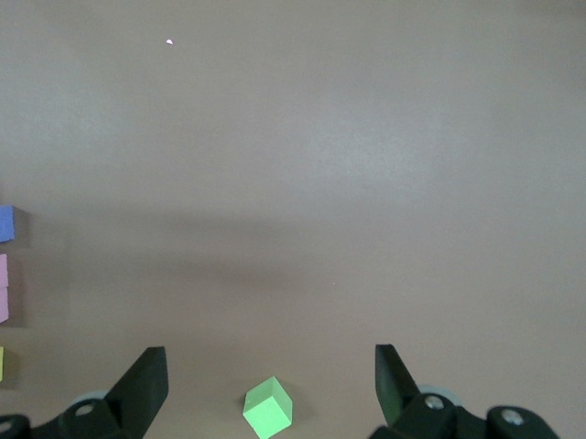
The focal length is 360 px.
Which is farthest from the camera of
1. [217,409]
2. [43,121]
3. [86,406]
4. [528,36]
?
[217,409]

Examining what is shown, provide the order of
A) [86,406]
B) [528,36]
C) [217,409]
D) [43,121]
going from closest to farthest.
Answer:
[86,406] < [528,36] < [43,121] < [217,409]

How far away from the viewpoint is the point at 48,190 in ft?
1.98

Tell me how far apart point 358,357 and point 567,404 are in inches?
14.96

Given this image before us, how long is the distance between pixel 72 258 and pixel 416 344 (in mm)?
621

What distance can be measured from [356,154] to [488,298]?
337 mm

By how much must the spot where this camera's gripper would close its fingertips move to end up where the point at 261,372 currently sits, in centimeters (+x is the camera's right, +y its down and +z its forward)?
(-5.0, 21.3, 47.1)

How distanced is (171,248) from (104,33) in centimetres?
36.7

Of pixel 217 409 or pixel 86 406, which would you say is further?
pixel 217 409

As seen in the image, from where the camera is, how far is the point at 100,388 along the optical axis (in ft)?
2.11

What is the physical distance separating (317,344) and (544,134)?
1.690 feet

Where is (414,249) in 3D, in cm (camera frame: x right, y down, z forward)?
(20.2, 4.8, 59.9)

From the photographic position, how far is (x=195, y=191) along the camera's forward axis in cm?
59.7

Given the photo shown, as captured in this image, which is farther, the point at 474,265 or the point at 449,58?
the point at 474,265

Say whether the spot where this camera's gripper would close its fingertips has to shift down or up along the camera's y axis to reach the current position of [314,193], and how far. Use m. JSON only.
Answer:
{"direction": "up", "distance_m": 0.106}

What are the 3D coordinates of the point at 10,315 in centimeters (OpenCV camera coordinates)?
(-51.3, 17.1, 63.2)

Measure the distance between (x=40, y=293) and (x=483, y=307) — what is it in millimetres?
780

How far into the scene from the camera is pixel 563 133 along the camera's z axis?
0.57 m

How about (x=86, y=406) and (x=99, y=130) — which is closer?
(x=86, y=406)

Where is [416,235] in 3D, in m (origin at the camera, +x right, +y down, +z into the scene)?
(0.204, 0.025, 0.596)

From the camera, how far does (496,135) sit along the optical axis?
572mm

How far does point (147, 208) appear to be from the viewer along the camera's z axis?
602mm

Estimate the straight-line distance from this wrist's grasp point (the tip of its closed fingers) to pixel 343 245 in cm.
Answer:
44.8

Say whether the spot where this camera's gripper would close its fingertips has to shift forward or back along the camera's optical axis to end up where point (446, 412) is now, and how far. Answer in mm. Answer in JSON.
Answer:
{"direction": "back", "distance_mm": 65}

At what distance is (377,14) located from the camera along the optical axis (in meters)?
0.56

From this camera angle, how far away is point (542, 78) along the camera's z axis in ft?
1.84

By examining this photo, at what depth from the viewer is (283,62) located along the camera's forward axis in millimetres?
569
